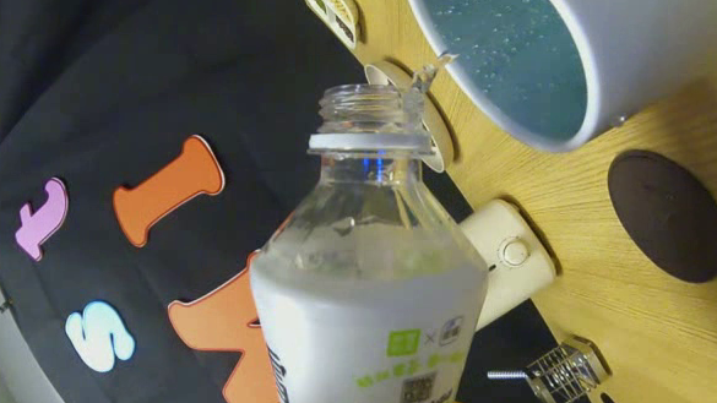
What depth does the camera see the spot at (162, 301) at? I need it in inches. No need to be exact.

30 in.

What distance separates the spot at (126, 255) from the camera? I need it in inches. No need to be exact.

31 in.

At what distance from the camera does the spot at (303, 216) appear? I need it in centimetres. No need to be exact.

10 cm.

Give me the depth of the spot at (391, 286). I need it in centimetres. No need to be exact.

8 cm.

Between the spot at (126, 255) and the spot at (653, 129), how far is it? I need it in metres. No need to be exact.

0.95 m.

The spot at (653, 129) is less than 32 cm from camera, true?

Yes.

